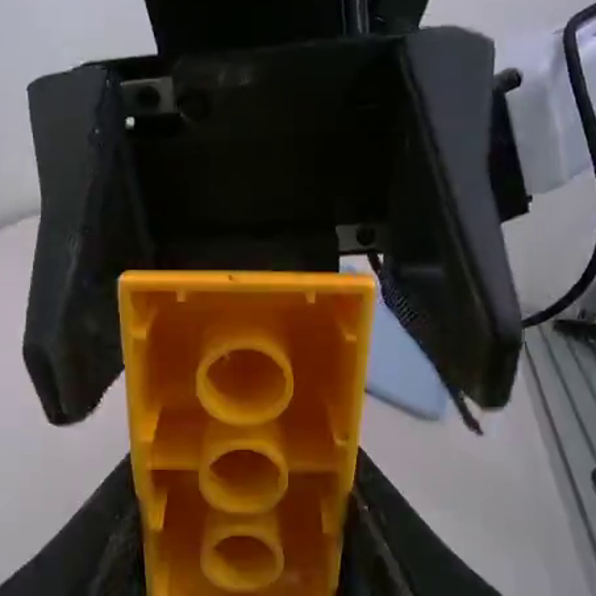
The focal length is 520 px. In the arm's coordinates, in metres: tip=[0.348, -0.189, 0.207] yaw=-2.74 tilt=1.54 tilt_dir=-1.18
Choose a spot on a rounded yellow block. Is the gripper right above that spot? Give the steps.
Rounded yellow block: pixel (244, 419)
Where the gripper would land: below the picture
Error right in the picture ~ -0.006 m
Error up in the picture ~ -0.012 m (measured in the arm's xy plane; from this camera angle, the point appears above the landing spot)
Picture right, in the arm's axes = (cos(yaw), sin(yaw)) = (cos(-2.74), sin(-2.74)) = (-0.920, -0.391)
Picture up, in the arm's axes = (-sin(yaw), cos(yaw)) = (0.391, -0.920)
Move = error right * picture right + error up * picture up = -0.006 * (-0.920, -0.391) + (-0.012) * (0.391, -0.920) = (0.001, 0.013) m
Goal = tip + move = (0.348, -0.189) + (0.001, 0.013) = (0.349, -0.176) m
Length of the move = sqrt(0.001**2 + 0.013**2) = 0.013 m
Lined up (within 0.02 m)? 0.013 < 0.02, so yes
